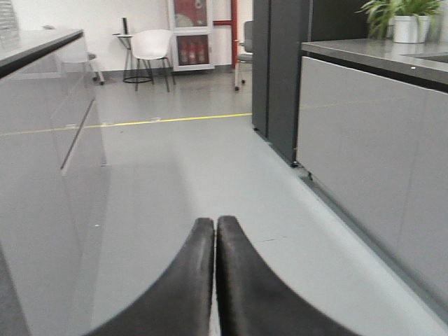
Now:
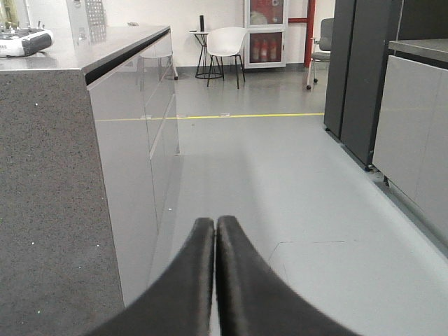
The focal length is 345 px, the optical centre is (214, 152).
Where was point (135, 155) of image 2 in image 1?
[41, 174]
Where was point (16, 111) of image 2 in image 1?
out of view
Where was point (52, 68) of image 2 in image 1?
out of view
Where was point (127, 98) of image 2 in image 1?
[24, 110]
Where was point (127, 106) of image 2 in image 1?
[24, 120]
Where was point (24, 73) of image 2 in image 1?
out of view
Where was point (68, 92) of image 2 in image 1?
out of view
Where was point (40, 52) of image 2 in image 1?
out of view
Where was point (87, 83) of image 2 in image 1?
out of view
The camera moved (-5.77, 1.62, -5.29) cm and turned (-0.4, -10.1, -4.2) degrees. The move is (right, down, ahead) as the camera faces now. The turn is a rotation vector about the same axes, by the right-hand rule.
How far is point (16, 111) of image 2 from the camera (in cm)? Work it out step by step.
In image 1: out of view, so can't triangulate
Depth by eye ≈ 69.7 cm
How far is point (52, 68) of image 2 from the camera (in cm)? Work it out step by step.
In image 1: out of view, so can't triangulate
Depth by eye ≈ 68.1 cm
